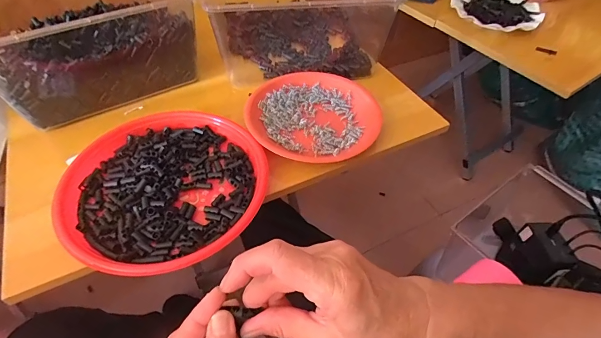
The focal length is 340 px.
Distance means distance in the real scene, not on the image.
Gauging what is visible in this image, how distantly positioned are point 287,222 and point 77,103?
0.361 metres

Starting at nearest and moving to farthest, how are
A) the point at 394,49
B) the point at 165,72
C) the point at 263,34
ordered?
the point at 165,72 → the point at 263,34 → the point at 394,49

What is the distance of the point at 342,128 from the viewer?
0.513 m

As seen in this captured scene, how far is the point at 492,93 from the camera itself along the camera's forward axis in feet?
4.120

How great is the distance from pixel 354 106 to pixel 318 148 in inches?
4.14

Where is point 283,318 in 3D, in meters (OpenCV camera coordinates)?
(-0.012, 0.101, 0.235)

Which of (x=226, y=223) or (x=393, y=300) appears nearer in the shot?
(x=393, y=300)

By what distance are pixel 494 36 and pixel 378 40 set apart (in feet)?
0.773

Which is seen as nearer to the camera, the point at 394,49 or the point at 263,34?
the point at 263,34

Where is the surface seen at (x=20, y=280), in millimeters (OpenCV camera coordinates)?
(-293, 116, 361)

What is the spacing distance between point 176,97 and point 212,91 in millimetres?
57

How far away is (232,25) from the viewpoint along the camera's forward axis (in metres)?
0.665

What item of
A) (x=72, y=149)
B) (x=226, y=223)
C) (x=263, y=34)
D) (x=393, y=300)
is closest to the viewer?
(x=393, y=300)

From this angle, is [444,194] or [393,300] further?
[444,194]

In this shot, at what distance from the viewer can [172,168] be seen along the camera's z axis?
0.436 m

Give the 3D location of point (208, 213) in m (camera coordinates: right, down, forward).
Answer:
(-0.109, 0.053, 0.406)

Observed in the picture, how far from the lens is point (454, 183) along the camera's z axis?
3.529ft

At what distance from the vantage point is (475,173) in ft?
3.486

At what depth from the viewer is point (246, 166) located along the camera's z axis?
458mm

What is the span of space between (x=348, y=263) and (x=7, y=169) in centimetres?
47.2

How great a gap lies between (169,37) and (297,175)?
0.275 m

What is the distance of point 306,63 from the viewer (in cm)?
61.3

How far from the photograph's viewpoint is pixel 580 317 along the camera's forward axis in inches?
10.74
